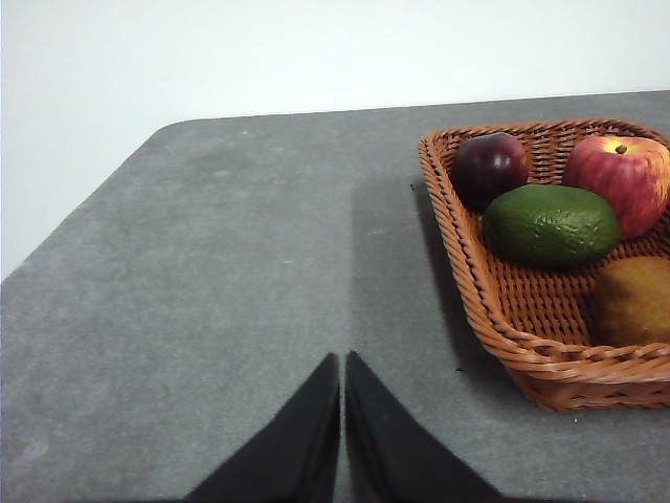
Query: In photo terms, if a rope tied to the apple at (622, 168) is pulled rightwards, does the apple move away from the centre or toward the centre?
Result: away from the centre
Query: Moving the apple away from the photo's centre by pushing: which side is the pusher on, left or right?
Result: left
